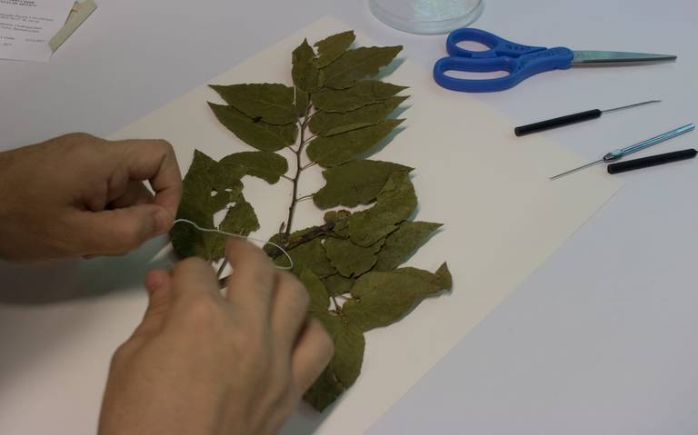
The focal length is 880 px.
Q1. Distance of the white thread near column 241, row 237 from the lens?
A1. approximately 64.7 cm

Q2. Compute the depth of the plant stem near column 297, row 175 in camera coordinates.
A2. approximately 68.7 cm

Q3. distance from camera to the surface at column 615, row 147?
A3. approximately 70.2 cm

